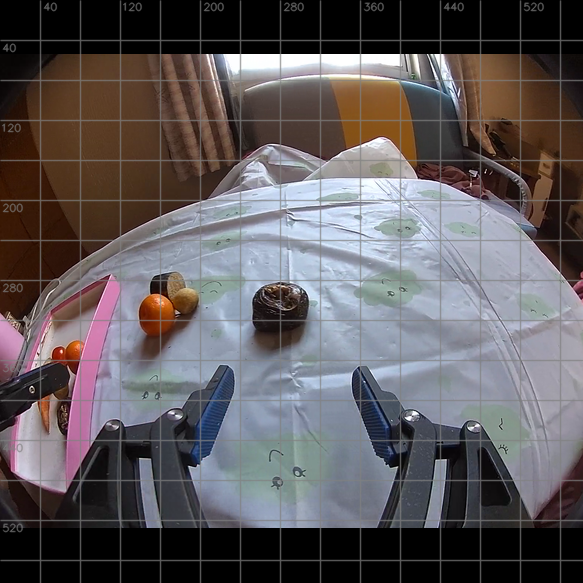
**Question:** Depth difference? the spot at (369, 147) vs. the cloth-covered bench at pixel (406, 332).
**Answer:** Roughly 0.343 metres.

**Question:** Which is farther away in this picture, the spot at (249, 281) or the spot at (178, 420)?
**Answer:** The spot at (249, 281).

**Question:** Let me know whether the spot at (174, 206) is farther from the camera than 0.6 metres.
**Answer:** Yes.

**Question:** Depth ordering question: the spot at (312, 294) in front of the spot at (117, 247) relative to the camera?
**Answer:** Yes.

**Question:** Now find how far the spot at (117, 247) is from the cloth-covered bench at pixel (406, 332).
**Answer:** Roughly 0.521 metres.

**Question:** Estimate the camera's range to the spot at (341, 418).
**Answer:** Roughly 0.124 metres.

